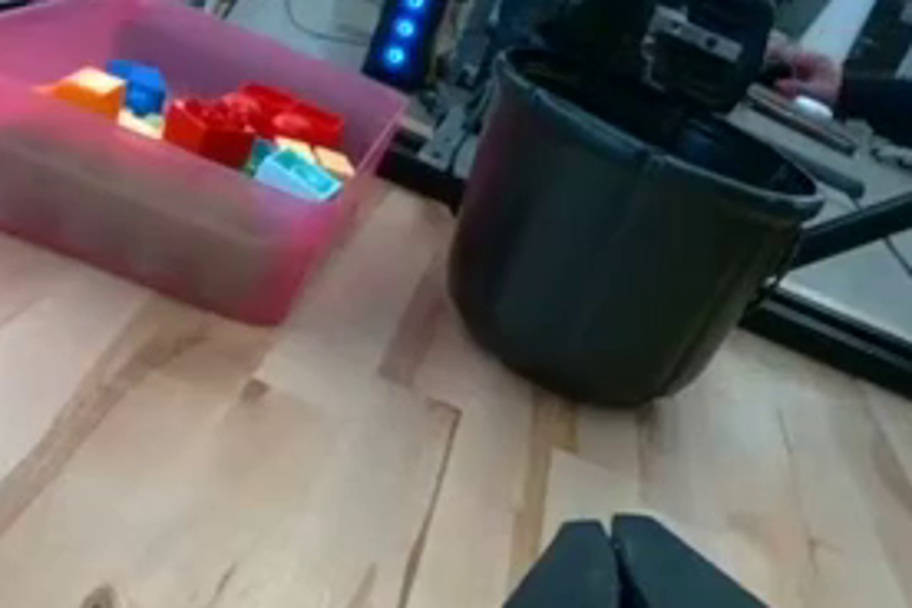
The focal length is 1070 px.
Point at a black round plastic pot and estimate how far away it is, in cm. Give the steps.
Pixel: (629, 216)
Edge pixels: (471, 179), (748, 306)
Size in pixels = √((748 − 471)² + (306 − 179)²) = 305 px
True size ≈ 14.9 cm
Depth = focal length × true size ÷ size in pixels = 1070 × 14.9 ÷ 305 = 52.3 cm
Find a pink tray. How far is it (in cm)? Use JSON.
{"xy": [34, 166], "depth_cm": 45.0}
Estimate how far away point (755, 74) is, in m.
0.544
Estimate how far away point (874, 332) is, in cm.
79.9
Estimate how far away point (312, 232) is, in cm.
47.2
